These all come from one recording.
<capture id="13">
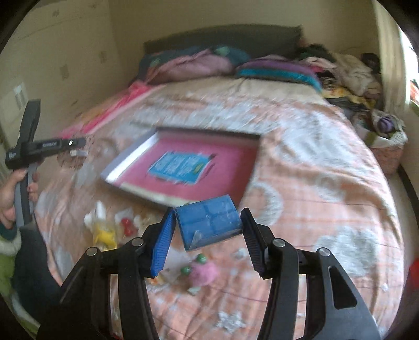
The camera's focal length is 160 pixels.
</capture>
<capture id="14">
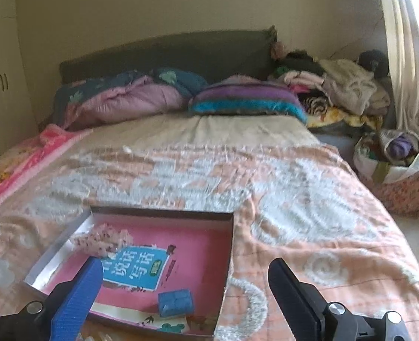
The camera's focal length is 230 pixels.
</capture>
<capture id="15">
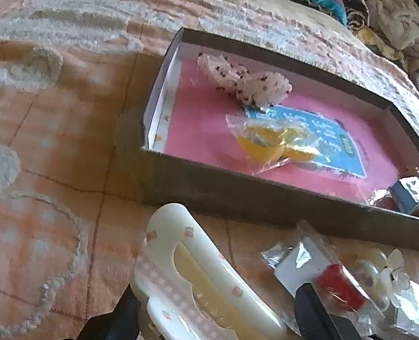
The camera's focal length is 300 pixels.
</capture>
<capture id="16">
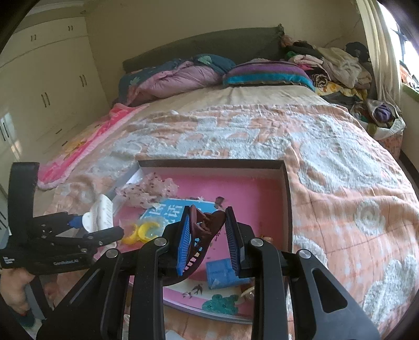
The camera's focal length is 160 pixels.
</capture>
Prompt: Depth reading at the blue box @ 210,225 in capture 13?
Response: 102 millimetres.

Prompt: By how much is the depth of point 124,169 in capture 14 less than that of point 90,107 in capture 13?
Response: 1217 millimetres.

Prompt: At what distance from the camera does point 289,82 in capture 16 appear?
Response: 828 millimetres.

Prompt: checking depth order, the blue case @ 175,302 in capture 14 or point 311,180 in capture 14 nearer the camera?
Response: The blue case @ 175,302 in capture 14.

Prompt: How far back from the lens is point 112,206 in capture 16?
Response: 198 millimetres.

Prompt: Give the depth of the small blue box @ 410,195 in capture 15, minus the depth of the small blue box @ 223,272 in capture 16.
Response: 88 millimetres.

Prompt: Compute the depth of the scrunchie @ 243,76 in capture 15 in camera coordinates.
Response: 252 millimetres.

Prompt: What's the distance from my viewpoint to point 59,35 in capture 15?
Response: 310 millimetres.

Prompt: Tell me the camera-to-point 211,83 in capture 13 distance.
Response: 967 millimetres.

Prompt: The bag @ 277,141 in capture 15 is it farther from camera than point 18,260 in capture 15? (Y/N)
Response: Y.

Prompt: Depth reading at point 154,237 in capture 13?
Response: 78 millimetres.

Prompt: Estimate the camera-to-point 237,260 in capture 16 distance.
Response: 68 millimetres.

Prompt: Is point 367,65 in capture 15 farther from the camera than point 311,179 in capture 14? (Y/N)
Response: Y.

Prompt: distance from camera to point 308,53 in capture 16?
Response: 996 millimetres.

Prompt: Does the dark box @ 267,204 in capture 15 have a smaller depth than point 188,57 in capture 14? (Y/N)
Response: Y.

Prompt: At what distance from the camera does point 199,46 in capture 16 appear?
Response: 1490 millimetres.

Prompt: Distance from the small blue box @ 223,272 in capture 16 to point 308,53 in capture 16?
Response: 1769 millimetres.

